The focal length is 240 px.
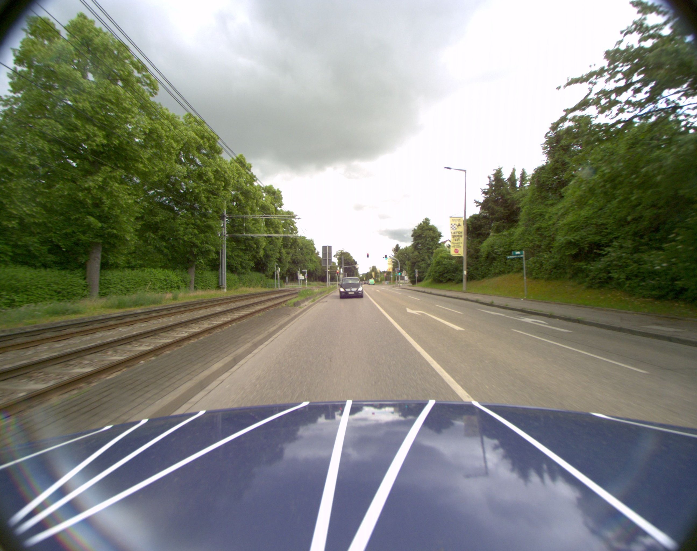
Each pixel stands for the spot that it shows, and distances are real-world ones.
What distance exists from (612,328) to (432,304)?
24.3ft

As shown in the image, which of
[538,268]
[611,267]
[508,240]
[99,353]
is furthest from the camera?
[508,240]

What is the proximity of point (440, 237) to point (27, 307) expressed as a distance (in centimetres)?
4788

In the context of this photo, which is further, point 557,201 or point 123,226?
point 557,201

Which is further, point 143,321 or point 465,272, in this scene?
point 465,272

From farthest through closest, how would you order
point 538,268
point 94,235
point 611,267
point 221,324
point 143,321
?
point 538,268 > point 94,235 > point 611,267 > point 143,321 > point 221,324

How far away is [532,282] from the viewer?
16.5m

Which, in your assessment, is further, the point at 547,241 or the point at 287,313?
the point at 547,241

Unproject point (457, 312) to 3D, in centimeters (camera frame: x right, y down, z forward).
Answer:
(476, 152, 1080)

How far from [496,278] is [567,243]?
8.41 meters

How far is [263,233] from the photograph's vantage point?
2978 centimetres

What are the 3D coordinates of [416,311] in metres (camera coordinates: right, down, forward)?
(2.98, 1.50, 10.97)

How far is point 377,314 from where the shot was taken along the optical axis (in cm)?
1066

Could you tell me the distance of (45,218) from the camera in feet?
36.7

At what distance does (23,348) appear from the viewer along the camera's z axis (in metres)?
5.70

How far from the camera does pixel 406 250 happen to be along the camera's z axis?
76020 mm

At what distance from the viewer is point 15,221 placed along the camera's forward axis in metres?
9.94

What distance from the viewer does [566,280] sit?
14041 millimetres

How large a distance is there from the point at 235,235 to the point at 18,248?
14.5m

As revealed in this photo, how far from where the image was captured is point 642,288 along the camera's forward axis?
9.78 meters

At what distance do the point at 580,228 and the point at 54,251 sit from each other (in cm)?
2770

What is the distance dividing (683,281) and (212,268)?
102 ft

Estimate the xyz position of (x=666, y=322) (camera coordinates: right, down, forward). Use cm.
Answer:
(1000, 139, 773)
